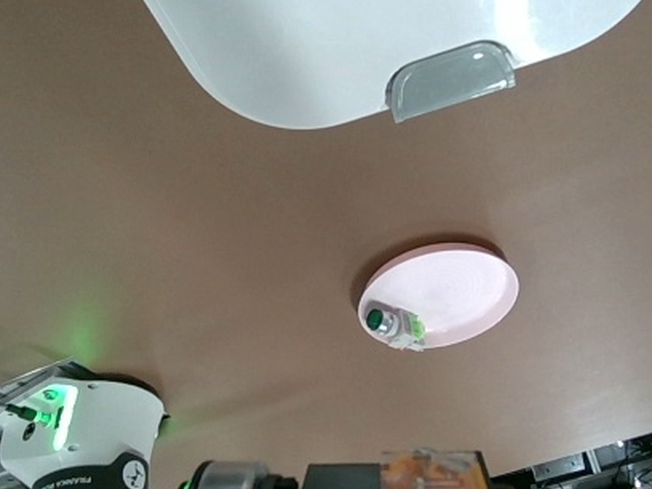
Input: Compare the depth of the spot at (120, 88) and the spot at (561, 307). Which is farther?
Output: the spot at (561, 307)
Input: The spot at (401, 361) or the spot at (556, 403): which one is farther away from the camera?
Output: the spot at (556, 403)
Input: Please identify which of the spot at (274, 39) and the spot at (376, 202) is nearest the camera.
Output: the spot at (274, 39)
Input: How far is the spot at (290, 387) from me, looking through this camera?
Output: about 824 mm
